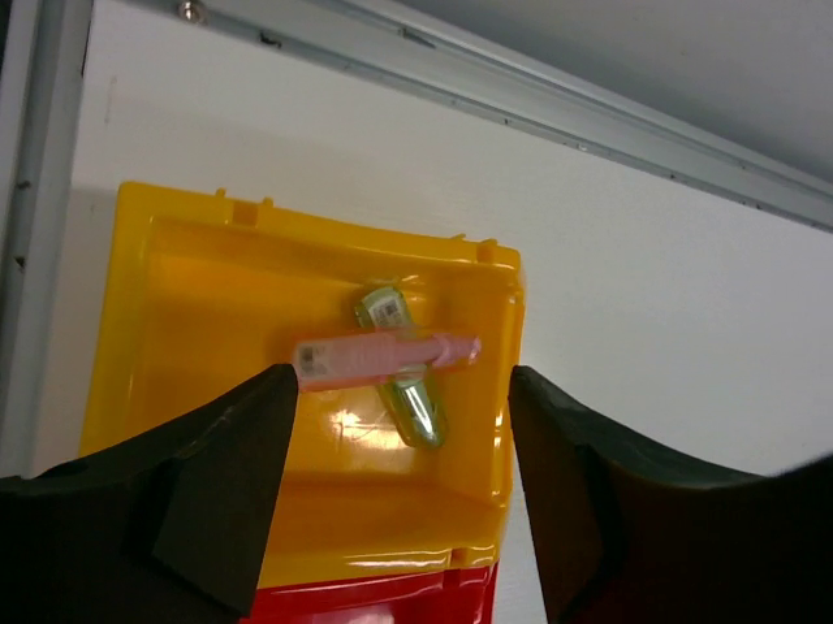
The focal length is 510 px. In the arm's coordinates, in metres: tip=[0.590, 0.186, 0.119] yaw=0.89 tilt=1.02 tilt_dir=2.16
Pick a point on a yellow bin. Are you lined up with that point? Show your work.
Yellow bin: at (218, 280)
Going straight down, the gripper lands at: (330, 367)
Gap right in the picture ~ -0.046 m
Gap up in the picture ~ 0.039 m
Picture right, in the arm's axes = (cos(yaw), sin(yaw)) = (cos(0.89), sin(0.89)) = (0.629, 0.777)
Picture up, in the arm's axes = (-sin(yaw), cos(yaw)) = (-0.777, 0.629)
Move = gap right * picture right + gap up * picture up = -0.046 * (0.629, 0.777) + 0.039 * (-0.777, 0.629) = (-0.059, -0.011) m
Goal = tip + move = (0.590, 0.186) + (-0.059, -0.011) = (0.531, 0.175) m
Distance to move = sqrt((-0.059)**2 + (-0.011)**2) = 0.060 m
Lined up (within 0.02 m)? 0.060 >= 0.02, so no
